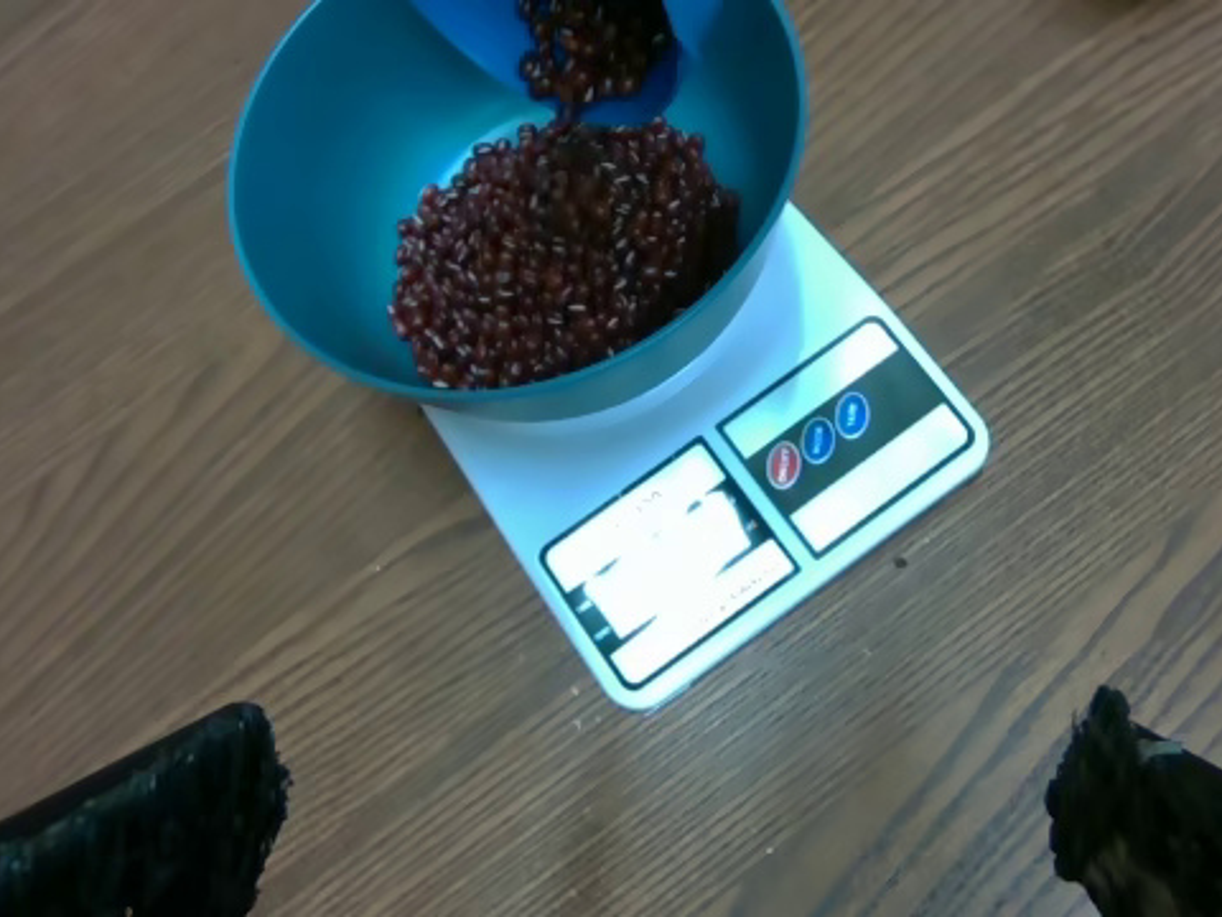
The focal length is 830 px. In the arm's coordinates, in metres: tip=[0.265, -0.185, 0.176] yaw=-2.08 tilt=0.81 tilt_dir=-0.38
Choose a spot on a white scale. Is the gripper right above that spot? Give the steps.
White scale: pixel (686, 505)
Spot straight below the gripper: (756, 760)
Error right in the image ≈ -0.021 m
Error up in the image ≈ 0.080 m
Image right, in the arm's axes = (cos(yaw), sin(yaw)) = (cos(-2.08), sin(-2.08)) = (-0.487, -0.873)
Image up, in the arm's axes = (-sin(yaw), cos(yaw)) = (0.873, -0.487)
Move = error right × image right + error up × image up = -0.021 × (-0.487, -0.873) + 0.080 × (0.873, -0.487) = (0.080, -0.021) m
New position = tip + move = (0.265, -0.185) + (0.080, -0.021) = (0.345, -0.206) m
Distance to move = √(0.080² + (-0.021)²) = 0.083 m
Lined up (within 0.02 m)? 0.083 ≥ 0.02, so no
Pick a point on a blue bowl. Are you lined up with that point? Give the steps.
Blue bowl: pixel (372, 105)
Spot straight below the gripper: (756, 760)
Error right in the image ≈ -0.120 m
Error up in the image ≈ 0.205 m
Image right, in the arm's axes = (cos(yaw), sin(yaw)) = (cos(-2.08), sin(-2.08)) = (-0.487, -0.873)
Image up, in the arm's axes = (-sin(yaw), cos(yaw)) = (0.873, -0.487)
Move = error right × image right + error up × image up = -0.120 × (-0.487, -0.873) + 0.205 × (0.873, -0.487) = (0.237, 0.005) m
New position = tip + move = (0.265, -0.185) + (0.237, 0.005) = (0.502, -0.180) m
Distance to move = √(0.237² + 0.005²) = 0.237 m
Lined up (within 0.02 m)? 0.237 ≥ 0.02, so no
